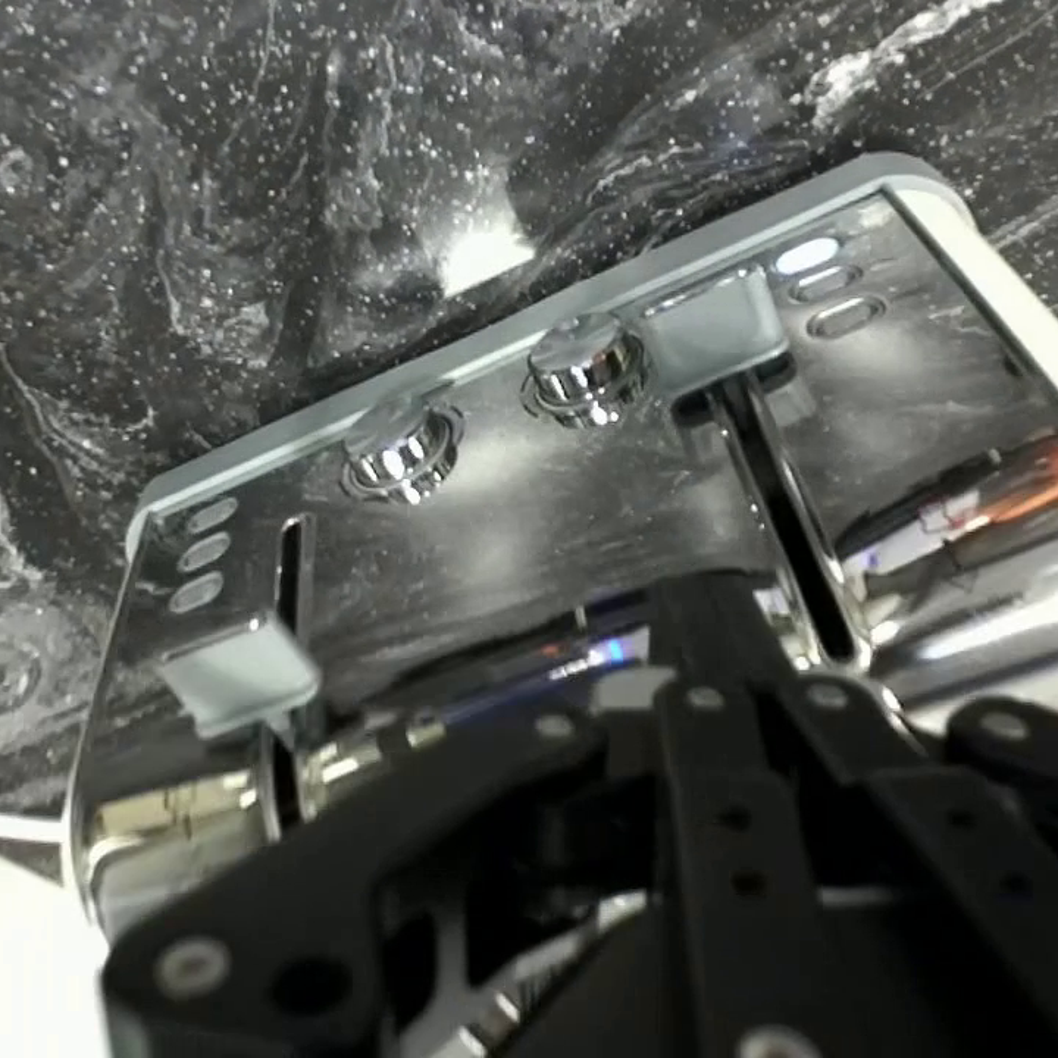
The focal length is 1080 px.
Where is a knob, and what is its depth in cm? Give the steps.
Position in the image: (406, 435)
Opposite edges: (344, 441), (455, 454)
Size in the image = sqrt((455 - 344)**2 + (454 - 441)**2) = 112 px
Real size ~ 2.9 cm
Depth = focal length * real size / size in the image = 1080 * 2.9 / 112 = 28.0 cm
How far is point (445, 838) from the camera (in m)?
0.101
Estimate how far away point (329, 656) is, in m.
0.243
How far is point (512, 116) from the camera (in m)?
0.288
